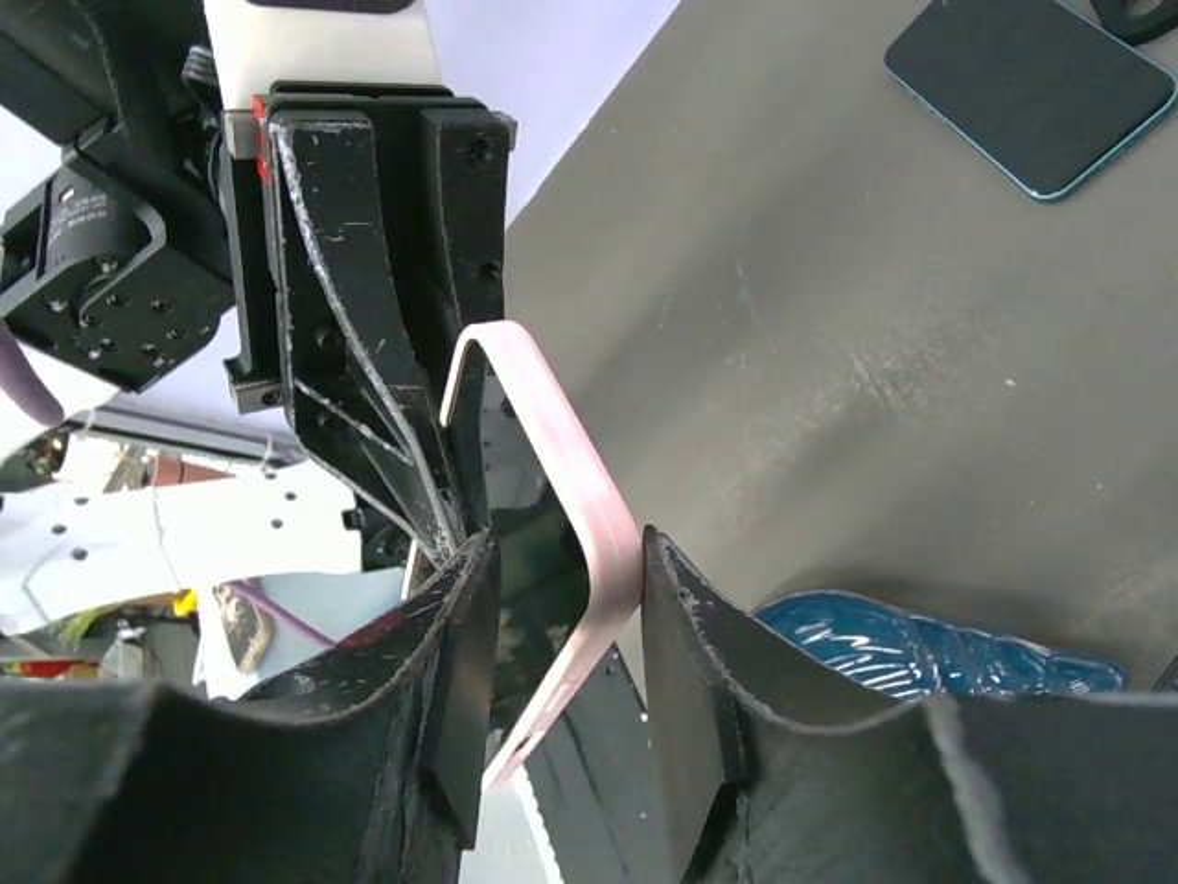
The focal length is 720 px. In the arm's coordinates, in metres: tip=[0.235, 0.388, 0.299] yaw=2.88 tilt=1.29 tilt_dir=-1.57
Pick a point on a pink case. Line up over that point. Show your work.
Pink case: pixel (595, 507)
Going straight down, the gripper lands at: (570, 546)
Gap right in the picture ≈ 0.015 m
Gap up in the picture ≈ 0.004 m
Picture right, in the arm's axes = (cos(yaw), sin(yaw)) = (cos(2.88), sin(2.88)) = (-0.966, 0.259)
Picture up, in the arm's axes = (-sin(yaw), cos(yaw)) = (-0.259, -0.966)
Move = gap right × picture right + gap up × picture up = 0.015 × (-0.966, 0.259) + 0.004 × (-0.259, -0.966) = (-0.016, 0.000) m
New position = tip + move = (0.235, 0.388) + (-0.016, 0.000) = (0.219, 0.388) m
Length of the move = √((-0.016)² + 0.000²) = 0.016 m
Lined up before the move (within 0.02 m)? 0.016 < 0.02, so yes
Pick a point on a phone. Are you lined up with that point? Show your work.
Phone: pixel (534, 477)
Going straight down, the gripper lands at: (570, 546)
Gap right in the picture ≈ -0.006 m
Gap up in the picture ≈ 0.015 m
Picture right, in the arm's axes = (cos(yaw), sin(yaw)) = (cos(2.88), sin(2.88)) = (-0.966, 0.259)
Picture up, in the arm's axes = (-sin(yaw), cos(yaw)) = (-0.259, -0.966)
Move = gap right × picture right + gap up × picture up = -0.006 × (-0.966, 0.259) + 0.015 × (-0.259, -0.966) = (0.002, -0.016) m
New position = tip + move = (0.235, 0.388) + (0.002, -0.016) = (0.237, 0.372) m
Length of the move = √(0.002² + (-0.016)²) = 0.016 m
Lined up (within 0.02 m)? 0.016 < 0.02, so yes
